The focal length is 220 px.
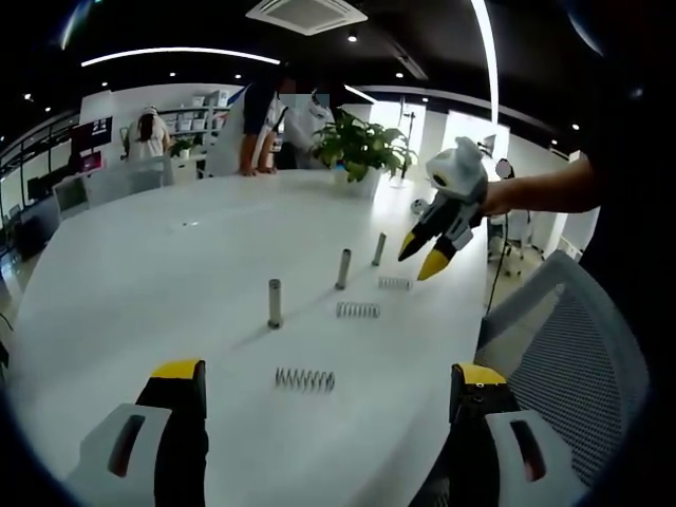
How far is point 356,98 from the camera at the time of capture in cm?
445.0

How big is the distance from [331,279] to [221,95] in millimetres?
5022

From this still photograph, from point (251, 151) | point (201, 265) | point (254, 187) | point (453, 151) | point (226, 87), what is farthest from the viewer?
point (226, 87)

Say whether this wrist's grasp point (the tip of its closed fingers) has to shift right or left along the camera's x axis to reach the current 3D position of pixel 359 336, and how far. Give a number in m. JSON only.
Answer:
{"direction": "right", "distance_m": 0.025}

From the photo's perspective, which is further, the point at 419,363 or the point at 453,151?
the point at 453,151

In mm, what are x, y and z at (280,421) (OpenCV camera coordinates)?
(-42, 126, 140)

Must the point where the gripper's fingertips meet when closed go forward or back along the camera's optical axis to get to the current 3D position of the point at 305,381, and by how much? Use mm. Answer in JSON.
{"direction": "forward", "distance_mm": 63}

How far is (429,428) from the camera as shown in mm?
142

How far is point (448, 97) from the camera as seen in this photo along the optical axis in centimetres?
335.4

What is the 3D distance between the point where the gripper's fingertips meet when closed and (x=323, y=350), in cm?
10.4

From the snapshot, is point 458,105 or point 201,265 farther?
point 458,105

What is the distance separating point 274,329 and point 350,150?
0.709m

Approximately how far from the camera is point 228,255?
0.346 m

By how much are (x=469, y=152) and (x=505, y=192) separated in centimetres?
9.7

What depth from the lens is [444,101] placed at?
3539mm

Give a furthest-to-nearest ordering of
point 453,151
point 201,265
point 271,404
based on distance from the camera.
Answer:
point 201,265 > point 453,151 > point 271,404

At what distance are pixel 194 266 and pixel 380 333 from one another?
28.6cm

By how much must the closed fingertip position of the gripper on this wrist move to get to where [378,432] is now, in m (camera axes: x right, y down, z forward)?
(0.033, 0.079, 0.025)

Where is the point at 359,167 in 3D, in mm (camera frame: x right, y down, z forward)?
(92, -340, 750)

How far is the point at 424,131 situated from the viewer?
4061mm

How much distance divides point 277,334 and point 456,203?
0.952 ft

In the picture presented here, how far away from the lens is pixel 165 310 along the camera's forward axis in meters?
0.214

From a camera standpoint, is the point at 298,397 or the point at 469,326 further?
the point at 469,326

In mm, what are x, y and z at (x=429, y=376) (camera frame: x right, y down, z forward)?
(97, 117, 193)

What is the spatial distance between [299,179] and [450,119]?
4620mm

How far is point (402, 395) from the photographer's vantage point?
0.174 metres

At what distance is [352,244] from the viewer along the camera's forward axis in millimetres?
441
